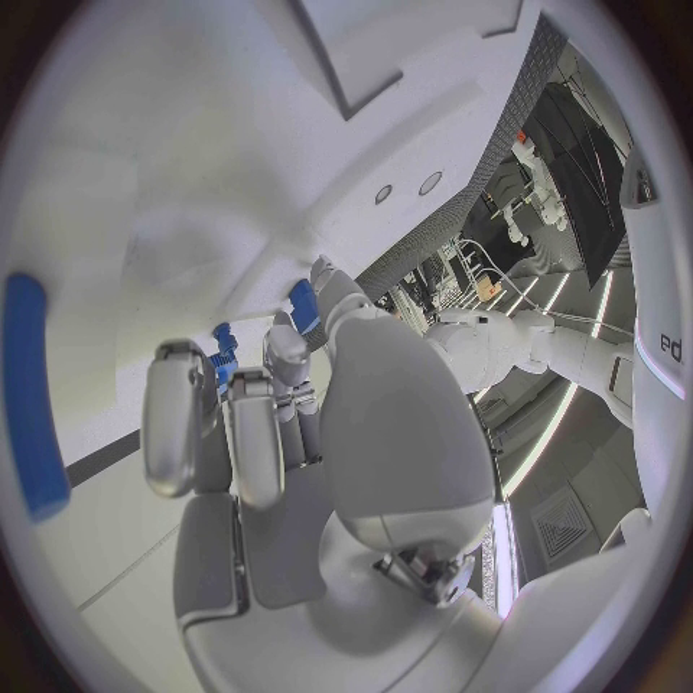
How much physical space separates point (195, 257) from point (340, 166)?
0.224 feet

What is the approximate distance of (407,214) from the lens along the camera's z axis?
6.17 inches

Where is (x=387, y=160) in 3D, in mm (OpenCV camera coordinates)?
(24, -76, 81)

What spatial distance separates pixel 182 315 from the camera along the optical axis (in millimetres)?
82

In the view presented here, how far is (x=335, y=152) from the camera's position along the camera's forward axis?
0.064 m

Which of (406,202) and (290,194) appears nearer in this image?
(290,194)

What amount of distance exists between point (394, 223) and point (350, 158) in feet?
0.337

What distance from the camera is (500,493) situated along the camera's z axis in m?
0.451

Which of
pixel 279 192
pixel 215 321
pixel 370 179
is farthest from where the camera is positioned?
pixel 215 321

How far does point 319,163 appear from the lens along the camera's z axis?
0.215 feet

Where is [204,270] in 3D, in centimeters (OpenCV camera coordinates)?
(-6.1, -2.7, 7.2)

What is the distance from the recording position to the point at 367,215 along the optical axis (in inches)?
4.71

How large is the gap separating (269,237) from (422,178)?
108 millimetres

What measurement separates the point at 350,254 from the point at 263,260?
0.281ft

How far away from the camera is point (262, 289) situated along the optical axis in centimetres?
12.0

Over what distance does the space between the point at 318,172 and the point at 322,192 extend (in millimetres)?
12

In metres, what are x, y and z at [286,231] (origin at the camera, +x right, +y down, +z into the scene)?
(-0.027, -0.046, 0.090)

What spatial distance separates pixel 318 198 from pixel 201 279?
0.205 ft

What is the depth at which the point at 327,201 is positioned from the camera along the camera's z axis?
8.7 cm

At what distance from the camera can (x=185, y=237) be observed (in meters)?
0.052

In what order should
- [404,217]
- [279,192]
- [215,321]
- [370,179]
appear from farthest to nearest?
[404,217] > [215,321] > [370,179] > [279,192]

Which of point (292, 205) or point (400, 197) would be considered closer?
point (292, 205)
